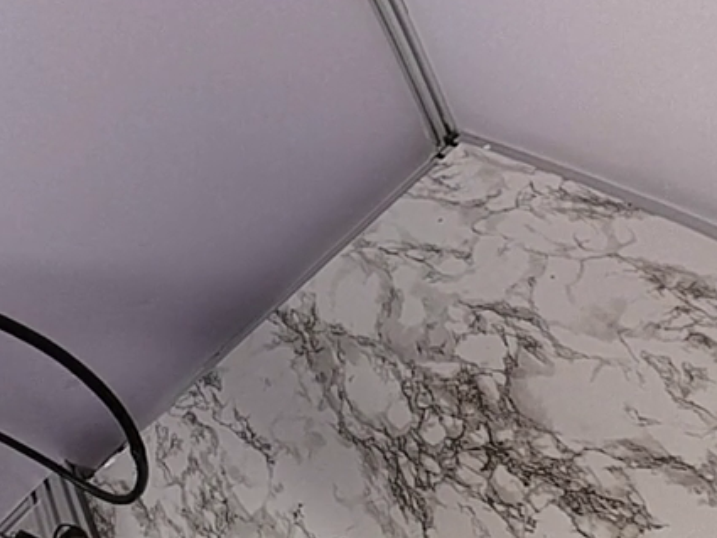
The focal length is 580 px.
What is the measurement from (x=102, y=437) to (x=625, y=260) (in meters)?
0.691

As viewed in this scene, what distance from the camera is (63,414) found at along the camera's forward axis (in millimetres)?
675

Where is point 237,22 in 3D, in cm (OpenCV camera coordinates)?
(-14.0, -29.3, 63.9)

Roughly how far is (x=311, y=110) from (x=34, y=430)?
555mm

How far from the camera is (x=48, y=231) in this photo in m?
0.587

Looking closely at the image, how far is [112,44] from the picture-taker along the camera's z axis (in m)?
0.561

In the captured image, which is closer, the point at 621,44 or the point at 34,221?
the point at 621,44

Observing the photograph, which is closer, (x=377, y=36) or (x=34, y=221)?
(x=34, y=221)

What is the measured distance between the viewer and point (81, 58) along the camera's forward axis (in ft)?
1.795

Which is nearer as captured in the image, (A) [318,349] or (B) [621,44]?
(B) [621,44]

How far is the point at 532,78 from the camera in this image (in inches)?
25.66

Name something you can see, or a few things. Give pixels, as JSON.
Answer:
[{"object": "black cable", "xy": [5, 324]}]

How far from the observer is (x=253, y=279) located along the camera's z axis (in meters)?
0.768

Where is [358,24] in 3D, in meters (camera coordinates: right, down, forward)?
(0.003, -0.327, 0.736)

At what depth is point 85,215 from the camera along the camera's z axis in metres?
0.610

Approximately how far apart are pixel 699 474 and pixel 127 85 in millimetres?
671

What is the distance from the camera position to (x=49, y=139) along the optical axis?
556 mm

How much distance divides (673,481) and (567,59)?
0.436m
